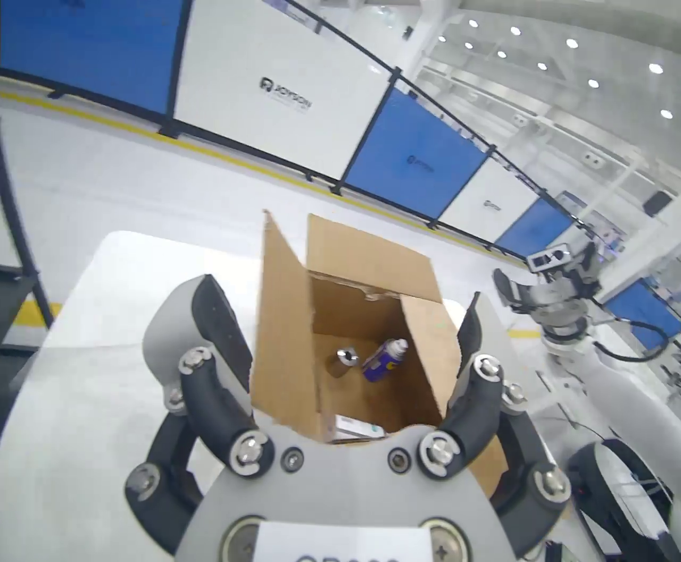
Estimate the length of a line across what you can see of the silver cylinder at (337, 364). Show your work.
Physical span: about 6.4 cm
Edges: (328, 372), (355, 351)
Span in the image = sqrt((355 - 328)^2 + (372 - 351)^2) = 34 px
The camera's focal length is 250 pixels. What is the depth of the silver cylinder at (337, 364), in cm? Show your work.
Distance from the camera = focal length * physical span / span in the image = 250 * 6.4 / 34 = 47.1 cm
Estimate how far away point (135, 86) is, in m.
1.62
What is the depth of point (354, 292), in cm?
43.5
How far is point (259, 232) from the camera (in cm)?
163.5
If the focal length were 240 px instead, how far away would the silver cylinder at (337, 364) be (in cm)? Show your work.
Distance from the camera = focal length * physical span / span in the image = 240 * 6.4 / 34 = 45.2 cm
